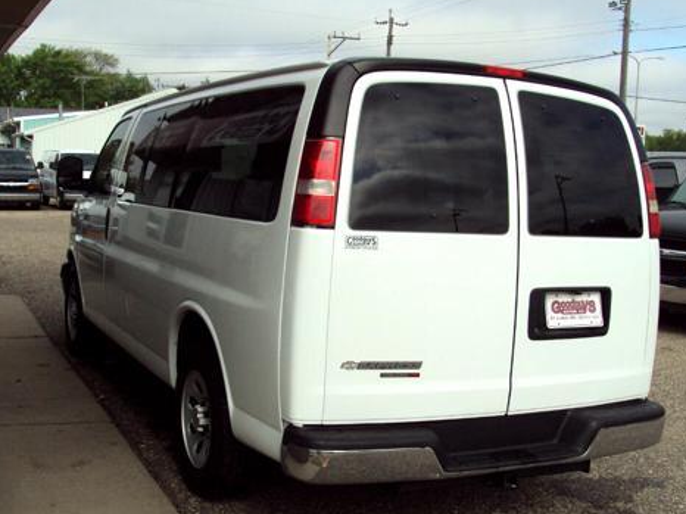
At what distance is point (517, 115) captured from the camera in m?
3.80

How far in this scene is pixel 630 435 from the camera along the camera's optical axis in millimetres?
4001

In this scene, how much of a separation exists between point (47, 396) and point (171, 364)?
180 cm

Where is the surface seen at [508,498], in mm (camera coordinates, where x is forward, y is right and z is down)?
(4584, 886, 1291)

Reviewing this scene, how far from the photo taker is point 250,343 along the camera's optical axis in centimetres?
364

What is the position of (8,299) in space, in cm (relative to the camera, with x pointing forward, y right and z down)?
(997, -387, 49)

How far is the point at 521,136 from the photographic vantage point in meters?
3.79

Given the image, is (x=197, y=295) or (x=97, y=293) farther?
(x=97, y=293)

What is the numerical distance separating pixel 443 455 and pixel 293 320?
85 cm

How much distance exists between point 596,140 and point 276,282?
1.73 meters

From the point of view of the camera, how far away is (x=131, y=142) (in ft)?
19.5

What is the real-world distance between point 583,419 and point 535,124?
1.34 meters

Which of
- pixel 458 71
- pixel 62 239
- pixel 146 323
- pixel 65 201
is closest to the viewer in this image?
pixel 458 71

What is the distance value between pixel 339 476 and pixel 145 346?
2168mm

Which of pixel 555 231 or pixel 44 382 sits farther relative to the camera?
pixel 44 382

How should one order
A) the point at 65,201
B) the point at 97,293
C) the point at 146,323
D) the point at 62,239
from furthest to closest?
1. the point at 65,201
2. the point at 62,239
3. the point at 97,293
4. the point at 146,323

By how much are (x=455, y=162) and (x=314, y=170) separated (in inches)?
24.8

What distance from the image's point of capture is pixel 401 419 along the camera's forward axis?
11.5 ft

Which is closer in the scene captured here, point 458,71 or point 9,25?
point 458,71

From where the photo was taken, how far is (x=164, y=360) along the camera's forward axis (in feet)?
15.7

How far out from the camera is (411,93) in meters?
3.58

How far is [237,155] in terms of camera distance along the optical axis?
4122 mm

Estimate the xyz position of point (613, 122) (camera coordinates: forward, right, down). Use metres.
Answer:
(4.21, 1.30, -0.65)
